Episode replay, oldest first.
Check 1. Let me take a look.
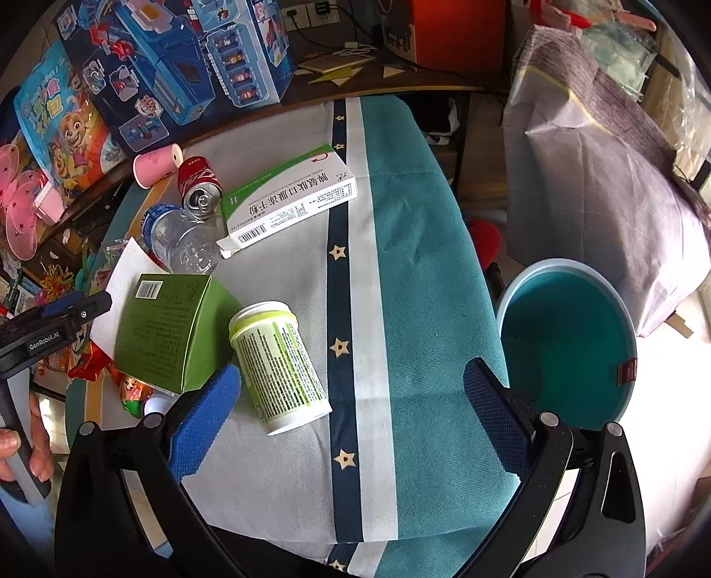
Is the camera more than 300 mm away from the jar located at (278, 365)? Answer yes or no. No
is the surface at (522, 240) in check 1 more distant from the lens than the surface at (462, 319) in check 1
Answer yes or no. Yes
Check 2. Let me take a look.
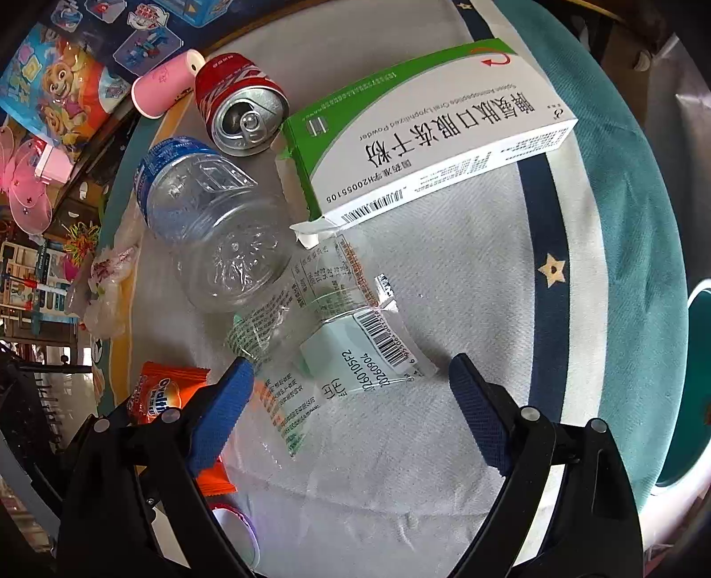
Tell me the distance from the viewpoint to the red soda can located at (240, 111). Approx. 133 mm
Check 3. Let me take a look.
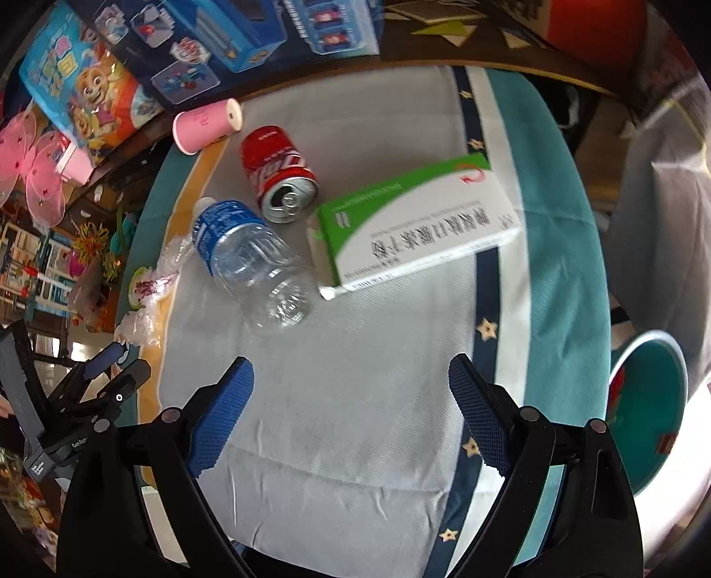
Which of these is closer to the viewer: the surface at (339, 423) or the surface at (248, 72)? The surface at (339, 423)
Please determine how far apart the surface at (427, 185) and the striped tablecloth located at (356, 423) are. Approx. 189 mm
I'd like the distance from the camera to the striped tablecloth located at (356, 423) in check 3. Approx. 191 mm
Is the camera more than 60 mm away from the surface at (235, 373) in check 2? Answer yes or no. Yes
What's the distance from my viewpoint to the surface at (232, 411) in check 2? Approx. 92 mm
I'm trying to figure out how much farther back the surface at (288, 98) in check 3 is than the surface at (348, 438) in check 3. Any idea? Approx. 122 mm
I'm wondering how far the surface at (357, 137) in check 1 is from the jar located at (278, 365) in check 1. Approx. 320 mm
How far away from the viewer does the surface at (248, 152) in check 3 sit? Approx. 228 mm
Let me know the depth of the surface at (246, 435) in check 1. Approx. 192 mm
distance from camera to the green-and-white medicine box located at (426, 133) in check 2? Approx. 101 mm
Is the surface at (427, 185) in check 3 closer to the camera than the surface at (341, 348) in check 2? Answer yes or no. No
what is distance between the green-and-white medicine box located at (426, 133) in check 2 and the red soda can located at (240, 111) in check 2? Approx. 114 mm
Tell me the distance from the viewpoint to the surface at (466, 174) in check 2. Approx. 118 mm
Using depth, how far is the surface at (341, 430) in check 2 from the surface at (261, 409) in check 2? Approx. 50 mm
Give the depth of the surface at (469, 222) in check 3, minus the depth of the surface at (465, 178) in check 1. -415 mm
